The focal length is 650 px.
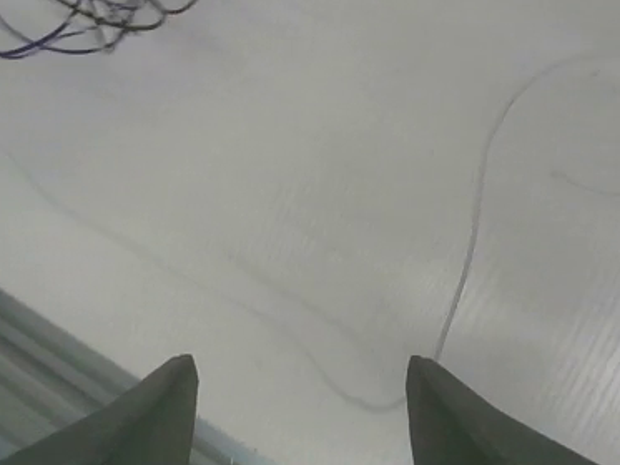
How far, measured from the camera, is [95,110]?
0.435 m

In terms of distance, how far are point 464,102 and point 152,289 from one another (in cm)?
21.6

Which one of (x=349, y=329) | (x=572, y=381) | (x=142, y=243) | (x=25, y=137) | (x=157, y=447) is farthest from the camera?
(x=25, y=137)

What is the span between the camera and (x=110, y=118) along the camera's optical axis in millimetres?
431

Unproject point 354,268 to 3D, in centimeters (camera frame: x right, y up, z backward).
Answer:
(2.6, -2.0, -37.2)

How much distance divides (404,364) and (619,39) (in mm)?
203

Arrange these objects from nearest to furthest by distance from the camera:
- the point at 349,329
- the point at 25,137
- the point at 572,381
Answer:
the point at 572,381, the point at 349,329, the point at 25,137

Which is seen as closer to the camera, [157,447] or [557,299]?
[157,447]

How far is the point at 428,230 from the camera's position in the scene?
363mm

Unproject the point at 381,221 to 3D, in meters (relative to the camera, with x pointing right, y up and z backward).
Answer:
(0.041, 0.007, -0.371)

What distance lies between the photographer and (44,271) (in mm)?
432

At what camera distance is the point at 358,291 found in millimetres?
370

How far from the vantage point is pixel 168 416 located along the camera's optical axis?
4.70 inches

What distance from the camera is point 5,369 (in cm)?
43.1

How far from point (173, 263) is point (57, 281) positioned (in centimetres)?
8.6

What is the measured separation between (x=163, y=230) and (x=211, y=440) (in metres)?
0.133

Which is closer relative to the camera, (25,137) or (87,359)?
(87,359)

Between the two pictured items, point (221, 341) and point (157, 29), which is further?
point (157, 29)

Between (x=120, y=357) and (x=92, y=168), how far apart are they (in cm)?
12.5

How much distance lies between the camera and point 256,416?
37.7cm

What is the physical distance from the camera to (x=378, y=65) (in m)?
0.384

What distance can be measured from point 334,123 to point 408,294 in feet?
0.353

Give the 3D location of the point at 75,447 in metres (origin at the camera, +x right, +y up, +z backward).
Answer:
(-0.032, -0.030, -0.088)
